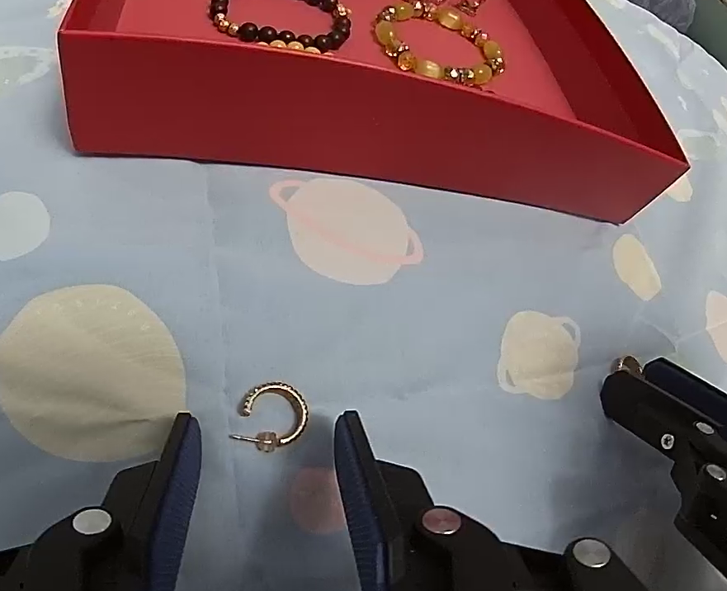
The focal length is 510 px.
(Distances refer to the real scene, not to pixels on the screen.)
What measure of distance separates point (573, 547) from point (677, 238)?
23.5 cm

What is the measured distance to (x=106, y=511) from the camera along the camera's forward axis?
0.247 ft

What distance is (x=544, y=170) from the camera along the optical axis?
0.599ft

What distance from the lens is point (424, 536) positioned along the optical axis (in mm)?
77

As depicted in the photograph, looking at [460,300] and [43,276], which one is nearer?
[43,276]

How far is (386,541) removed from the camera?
0.076m

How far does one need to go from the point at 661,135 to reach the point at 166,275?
0.217 meters

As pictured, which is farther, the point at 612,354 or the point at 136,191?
the point at 612,354

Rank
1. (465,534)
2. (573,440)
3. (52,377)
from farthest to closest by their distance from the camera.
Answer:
(573,440) → (52,377) → (465,534)

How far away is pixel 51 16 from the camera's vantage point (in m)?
0.165

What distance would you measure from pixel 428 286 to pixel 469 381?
1.33 inches

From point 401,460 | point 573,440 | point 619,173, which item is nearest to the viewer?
point 401,460

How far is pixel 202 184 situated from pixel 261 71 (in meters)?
0.044

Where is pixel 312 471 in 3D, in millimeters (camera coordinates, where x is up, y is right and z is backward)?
(-46, -12, -128)

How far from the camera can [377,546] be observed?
3.01 inches

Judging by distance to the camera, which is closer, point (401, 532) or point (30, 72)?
point (401, 532)

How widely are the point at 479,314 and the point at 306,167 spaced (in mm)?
76

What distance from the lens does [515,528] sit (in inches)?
5.59

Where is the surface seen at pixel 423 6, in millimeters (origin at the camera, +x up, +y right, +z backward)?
(153, 39, -241)

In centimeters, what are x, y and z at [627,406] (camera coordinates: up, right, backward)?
(-3.8, 9.6, -16.1)

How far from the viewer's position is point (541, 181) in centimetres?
18.9

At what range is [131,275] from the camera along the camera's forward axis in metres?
0.132

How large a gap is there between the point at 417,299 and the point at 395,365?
0.081 ft
